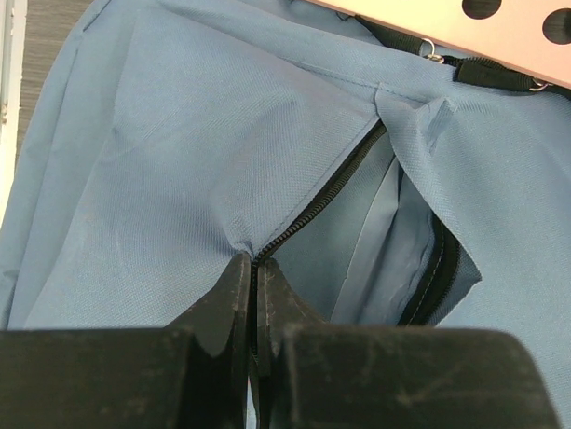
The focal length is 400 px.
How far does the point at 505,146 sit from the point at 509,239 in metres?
0.052

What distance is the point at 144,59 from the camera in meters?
0.216

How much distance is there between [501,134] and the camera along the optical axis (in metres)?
0.226

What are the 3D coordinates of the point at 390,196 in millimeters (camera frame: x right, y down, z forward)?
(61, -11, 240)

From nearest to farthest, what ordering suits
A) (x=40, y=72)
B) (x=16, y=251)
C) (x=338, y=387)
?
(x=338, y=387), (x=16, y=251), (x=40, y=72)

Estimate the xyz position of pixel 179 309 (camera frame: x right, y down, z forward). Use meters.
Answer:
(-0.044, 0.039, 0.163)

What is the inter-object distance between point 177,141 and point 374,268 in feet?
0.438

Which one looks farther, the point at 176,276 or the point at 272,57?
the point at 272,57

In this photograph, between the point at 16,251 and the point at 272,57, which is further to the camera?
the point at 16,251

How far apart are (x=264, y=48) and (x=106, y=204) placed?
12.2 cm

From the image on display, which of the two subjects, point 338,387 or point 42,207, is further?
point 42,207

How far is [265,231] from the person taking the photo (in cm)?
15.9

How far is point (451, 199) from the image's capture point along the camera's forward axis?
0.233 metres

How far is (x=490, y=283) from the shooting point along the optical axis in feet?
0.775

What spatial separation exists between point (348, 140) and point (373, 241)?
8.0cm

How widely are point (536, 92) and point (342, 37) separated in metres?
0.113

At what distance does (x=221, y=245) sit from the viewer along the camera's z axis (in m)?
0.168

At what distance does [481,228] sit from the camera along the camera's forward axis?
234 mm

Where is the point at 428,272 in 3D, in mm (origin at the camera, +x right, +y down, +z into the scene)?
(79, 32, 227)

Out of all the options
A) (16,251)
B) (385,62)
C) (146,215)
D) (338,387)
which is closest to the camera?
(338,387)

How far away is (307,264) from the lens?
236mm

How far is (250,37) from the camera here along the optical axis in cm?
22.7

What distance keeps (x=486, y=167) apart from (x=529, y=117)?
0.035 metres
